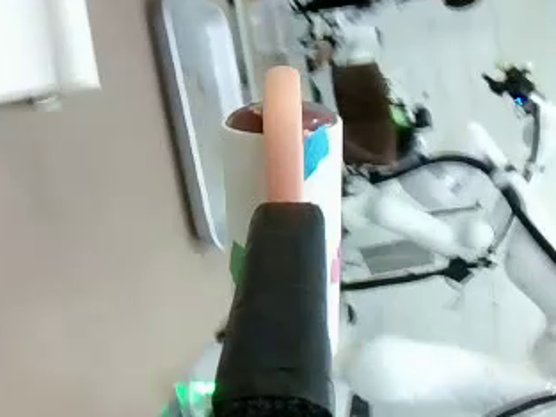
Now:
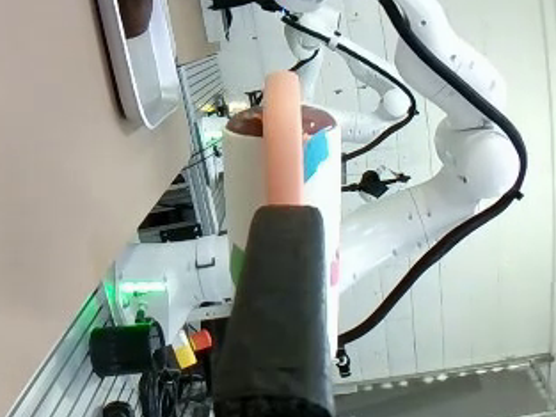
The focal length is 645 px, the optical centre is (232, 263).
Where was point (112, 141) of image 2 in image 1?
[185, 258]
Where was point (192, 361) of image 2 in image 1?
out of view
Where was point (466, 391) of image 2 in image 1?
out of view
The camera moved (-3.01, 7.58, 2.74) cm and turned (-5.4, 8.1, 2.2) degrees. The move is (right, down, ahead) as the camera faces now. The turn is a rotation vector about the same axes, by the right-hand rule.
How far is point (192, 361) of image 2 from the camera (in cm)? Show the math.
Same point in image 1: out of view, so can't triangulate
Estimated depth ≈ 126.2 cm
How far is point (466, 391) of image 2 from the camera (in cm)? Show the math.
Same point in image 1: out of view, so can't triangulate
Estimated depth ≈ 413.2 cm
